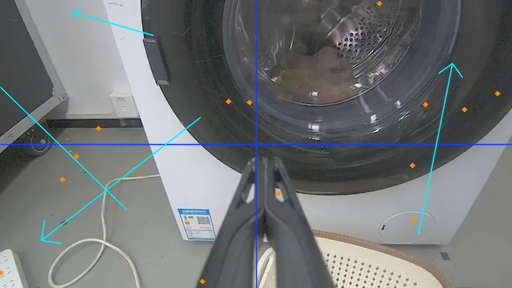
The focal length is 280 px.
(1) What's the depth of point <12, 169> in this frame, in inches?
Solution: From the viewpoint of this photo, point <12, 169> is 40.5in away.
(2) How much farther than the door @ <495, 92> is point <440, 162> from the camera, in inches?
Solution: From the viewpoint, point <440, 162> is farther than the door @ <495, 92> by approximately 2.8in.
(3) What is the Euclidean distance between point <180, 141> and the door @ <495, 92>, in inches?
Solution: Taking depth into account, point <180, 141> and the door @ <495, 92> are 18.4in apart.
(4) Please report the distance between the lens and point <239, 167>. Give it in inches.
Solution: In this image, the depth of point <239, 167> is roughly 18.4in.
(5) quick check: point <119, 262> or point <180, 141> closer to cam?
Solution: Of point <119, 262> and point <180, 141>, the lower depth value goes to point <180, 141>.
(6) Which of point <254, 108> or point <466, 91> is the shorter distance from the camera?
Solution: In this photo, of point <254, 108> and point <466, 91>, the one closer to the camera is point <466, 91>.
